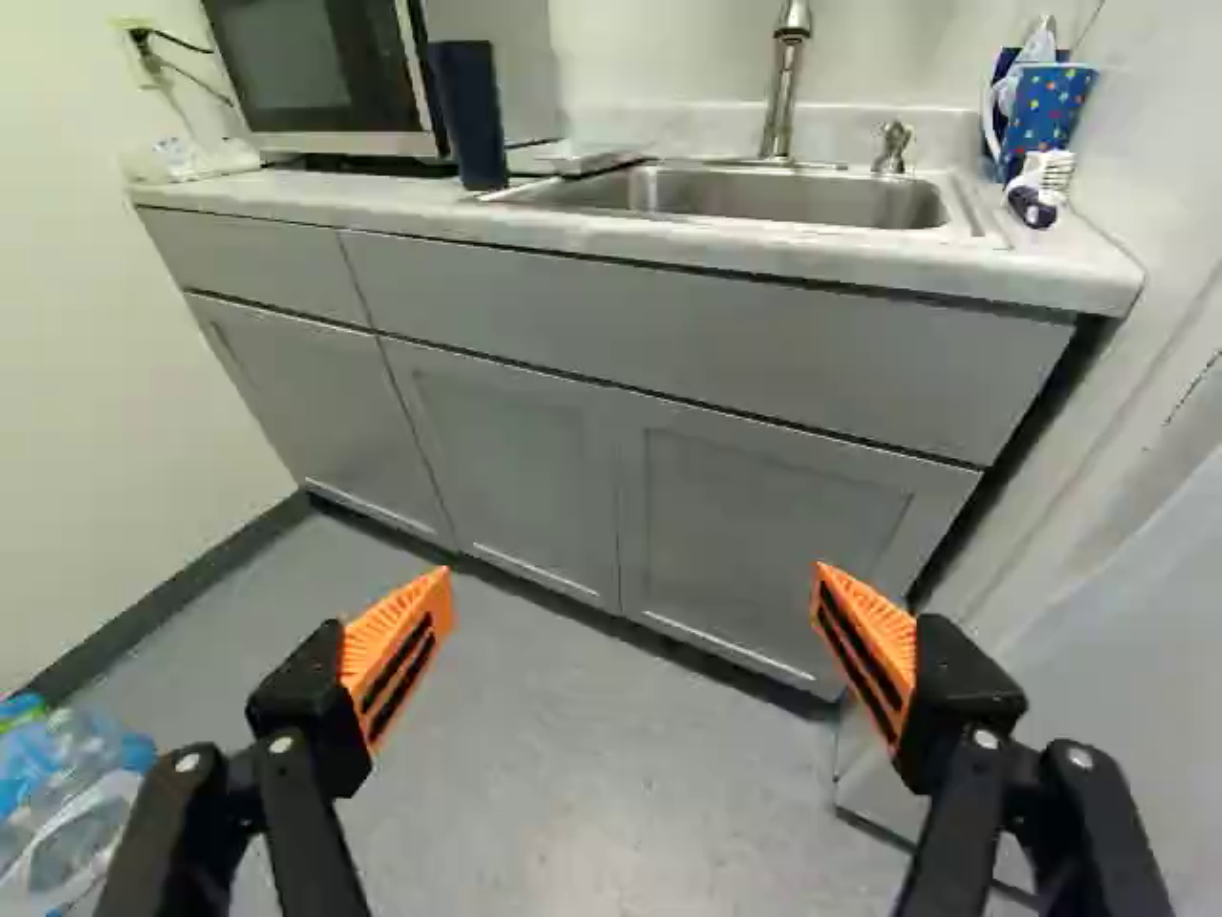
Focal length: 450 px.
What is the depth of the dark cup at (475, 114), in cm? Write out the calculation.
Actual span ≈ 7.3 cm
Edges: (444, 120), (498, 111)
Span in the image = √((498 − 444)² + (120 − 111)²) = 55 px
Depth = focal length × actual span ÷ span in the image = 450 × 7.3 ÷ 55 = 59.7 cm
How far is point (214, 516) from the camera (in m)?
1.066
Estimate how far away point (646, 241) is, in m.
0.464
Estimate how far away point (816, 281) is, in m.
0.422
